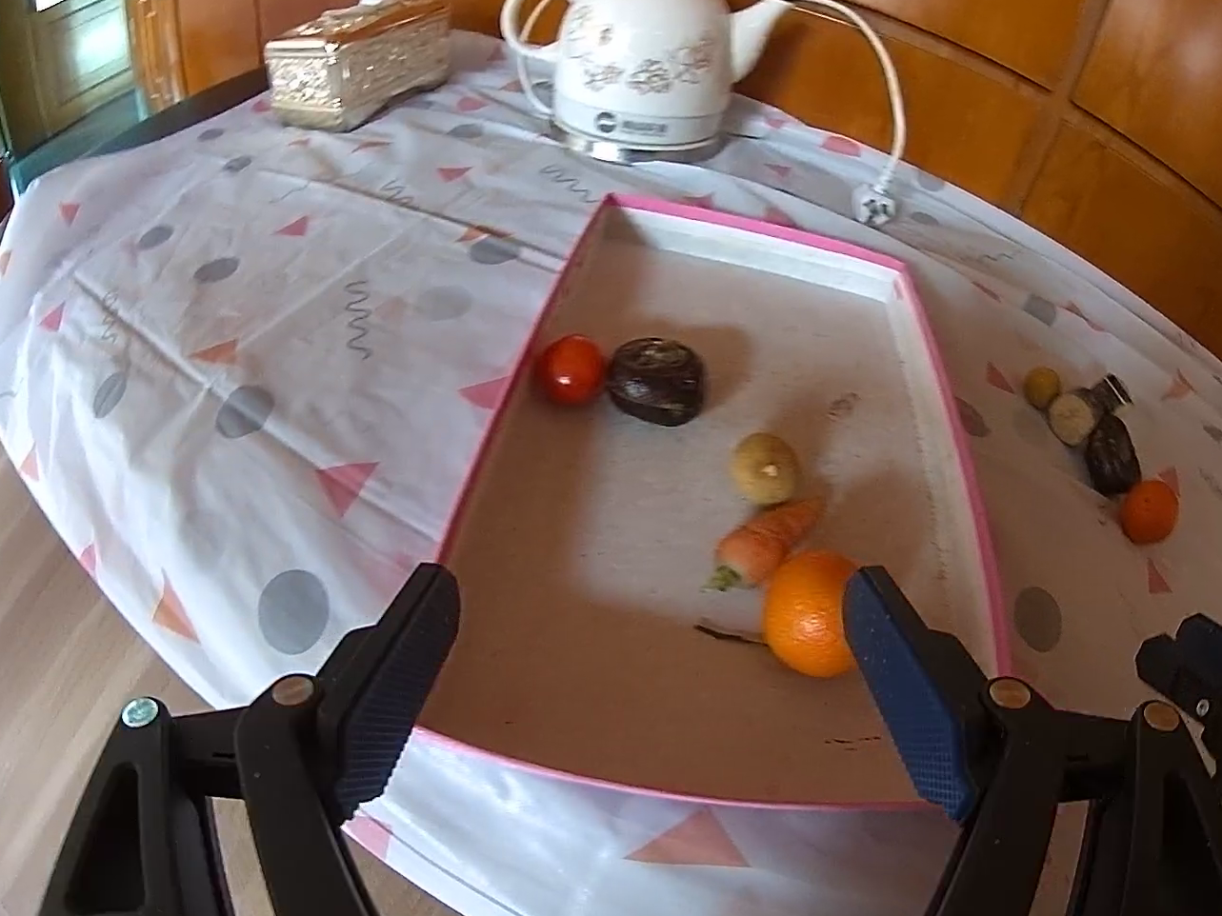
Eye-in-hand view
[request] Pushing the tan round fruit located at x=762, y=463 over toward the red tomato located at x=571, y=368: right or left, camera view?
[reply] left
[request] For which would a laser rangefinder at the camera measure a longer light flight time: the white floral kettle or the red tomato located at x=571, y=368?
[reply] the white floral kettle
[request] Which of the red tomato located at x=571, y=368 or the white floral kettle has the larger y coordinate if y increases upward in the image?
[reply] the white floral kettle
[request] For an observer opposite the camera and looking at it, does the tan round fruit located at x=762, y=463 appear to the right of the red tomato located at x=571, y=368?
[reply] no
